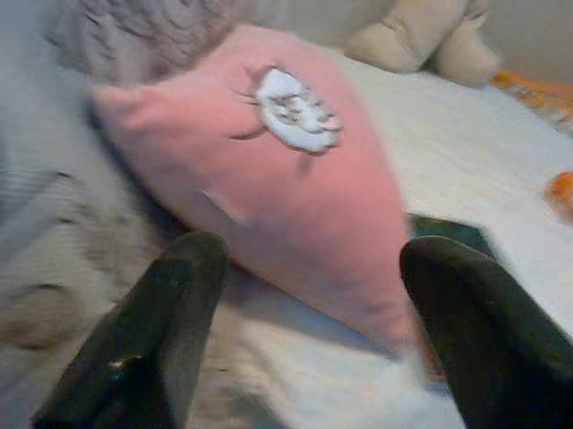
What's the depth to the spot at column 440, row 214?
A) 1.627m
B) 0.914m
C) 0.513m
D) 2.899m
C
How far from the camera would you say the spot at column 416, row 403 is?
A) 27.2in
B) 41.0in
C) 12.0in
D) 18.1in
C
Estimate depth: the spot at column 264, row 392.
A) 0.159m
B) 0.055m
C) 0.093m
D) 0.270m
D
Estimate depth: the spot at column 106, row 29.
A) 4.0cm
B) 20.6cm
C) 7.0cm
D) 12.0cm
B
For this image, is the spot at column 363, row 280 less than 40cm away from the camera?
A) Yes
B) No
A
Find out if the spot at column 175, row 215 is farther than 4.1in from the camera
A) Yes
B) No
A
